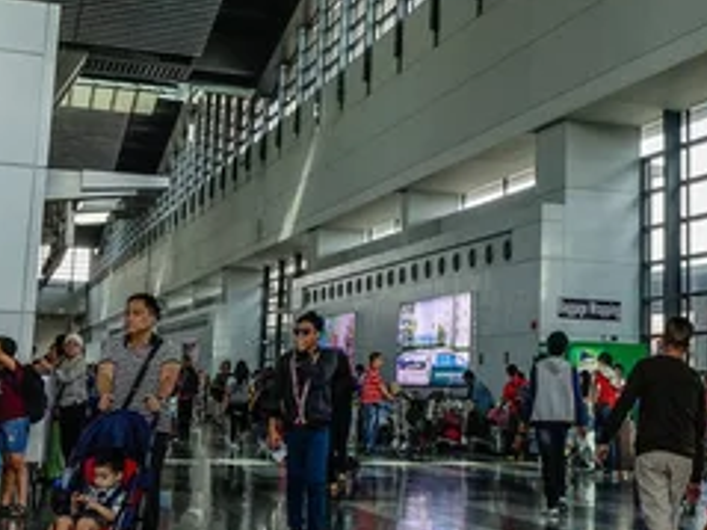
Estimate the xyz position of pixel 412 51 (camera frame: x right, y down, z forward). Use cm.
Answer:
(155, -556, 3316)

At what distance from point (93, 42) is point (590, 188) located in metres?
17.0

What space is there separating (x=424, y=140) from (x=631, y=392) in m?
25.0

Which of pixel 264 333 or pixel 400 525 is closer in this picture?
pixel 400 525

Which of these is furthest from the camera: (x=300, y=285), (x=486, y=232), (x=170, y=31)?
(x=300, y=285)

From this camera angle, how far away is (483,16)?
93.6 feet

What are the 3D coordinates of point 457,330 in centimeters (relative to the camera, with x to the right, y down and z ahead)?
(230, 143, 2817)

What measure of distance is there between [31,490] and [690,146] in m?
14.5

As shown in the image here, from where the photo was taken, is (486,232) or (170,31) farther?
(170,31)

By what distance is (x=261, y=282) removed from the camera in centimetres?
5485

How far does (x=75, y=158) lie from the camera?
184ft

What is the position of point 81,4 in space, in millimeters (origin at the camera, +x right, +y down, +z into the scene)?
(-6747, -6551, 32839)

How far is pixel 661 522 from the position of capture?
6802 mm

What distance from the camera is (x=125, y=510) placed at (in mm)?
7584

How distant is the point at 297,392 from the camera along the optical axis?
9281 mm

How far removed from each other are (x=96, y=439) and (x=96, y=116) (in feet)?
152

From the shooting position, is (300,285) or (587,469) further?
(300,285)

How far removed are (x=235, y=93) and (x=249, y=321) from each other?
9.53 m

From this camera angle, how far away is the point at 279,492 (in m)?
14.4

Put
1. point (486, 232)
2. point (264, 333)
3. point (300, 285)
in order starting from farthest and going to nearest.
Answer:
point (264, 333) → point (300, 285) → point (486, 232)

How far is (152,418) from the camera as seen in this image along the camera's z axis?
763 cm

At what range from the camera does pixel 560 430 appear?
12.2 m

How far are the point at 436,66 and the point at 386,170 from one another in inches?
170
